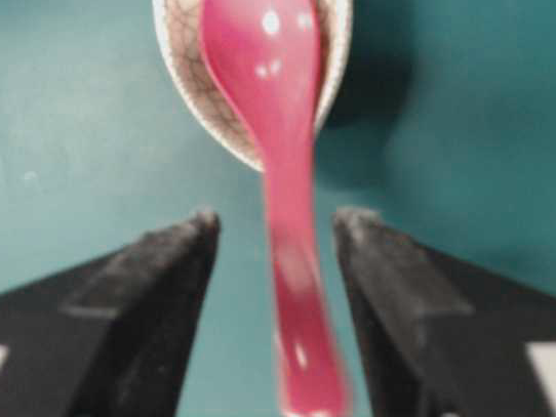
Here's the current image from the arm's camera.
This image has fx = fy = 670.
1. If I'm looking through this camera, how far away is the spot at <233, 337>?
The depth is 220 millimetres.
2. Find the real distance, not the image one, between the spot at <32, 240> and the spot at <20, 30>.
I get 77 millimetres.
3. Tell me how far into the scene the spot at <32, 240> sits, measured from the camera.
Approximately 242 millimetres.
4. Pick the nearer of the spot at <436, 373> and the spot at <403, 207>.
The nearer one is the spot at <436, 373>.
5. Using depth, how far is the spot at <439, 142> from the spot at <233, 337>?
It comes to 91 millimetres.
